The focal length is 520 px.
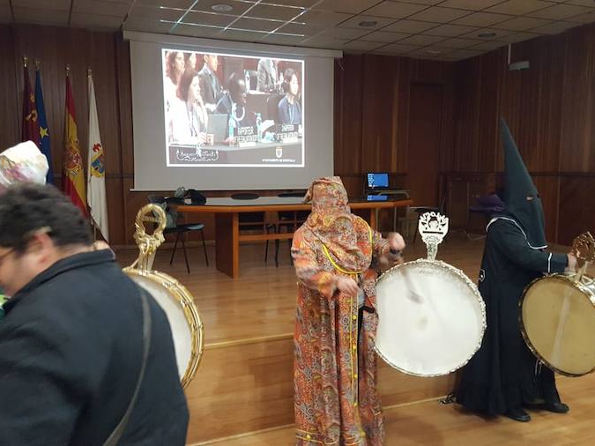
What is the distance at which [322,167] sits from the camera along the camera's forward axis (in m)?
7.62

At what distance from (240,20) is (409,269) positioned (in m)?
4.50

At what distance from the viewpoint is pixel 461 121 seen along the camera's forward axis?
827 centimetres

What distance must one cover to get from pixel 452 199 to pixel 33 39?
6209 millimetres

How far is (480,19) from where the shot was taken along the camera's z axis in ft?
19.6

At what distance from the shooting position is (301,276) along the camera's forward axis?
86.4 inches

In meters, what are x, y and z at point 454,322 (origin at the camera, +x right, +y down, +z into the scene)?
(0.69, 0.43, 2.29)

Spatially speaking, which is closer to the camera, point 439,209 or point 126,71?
point 126,71

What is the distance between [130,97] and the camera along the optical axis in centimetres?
651

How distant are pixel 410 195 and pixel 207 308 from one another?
537cm

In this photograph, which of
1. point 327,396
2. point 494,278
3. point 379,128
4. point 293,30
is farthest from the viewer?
point 379,128

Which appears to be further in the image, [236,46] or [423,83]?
[423,83]

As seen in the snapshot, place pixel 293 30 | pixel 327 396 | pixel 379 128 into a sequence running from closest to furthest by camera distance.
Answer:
pixel 327 396
pixel 293 30
pixel 379 128

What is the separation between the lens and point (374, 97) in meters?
7.85

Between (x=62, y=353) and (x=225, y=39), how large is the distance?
6494 millimetres

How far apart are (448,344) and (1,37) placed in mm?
6027

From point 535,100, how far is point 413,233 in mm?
2448

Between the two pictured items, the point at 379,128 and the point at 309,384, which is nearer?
the point at 309,384

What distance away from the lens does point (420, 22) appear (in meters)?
6.10

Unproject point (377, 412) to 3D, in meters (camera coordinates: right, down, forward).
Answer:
(0.39, 0.91, 2.53)

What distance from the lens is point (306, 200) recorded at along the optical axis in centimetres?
250

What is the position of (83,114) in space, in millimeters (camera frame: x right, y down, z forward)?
(-2570, -1306, 6284)

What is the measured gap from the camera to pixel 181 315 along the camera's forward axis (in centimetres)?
198
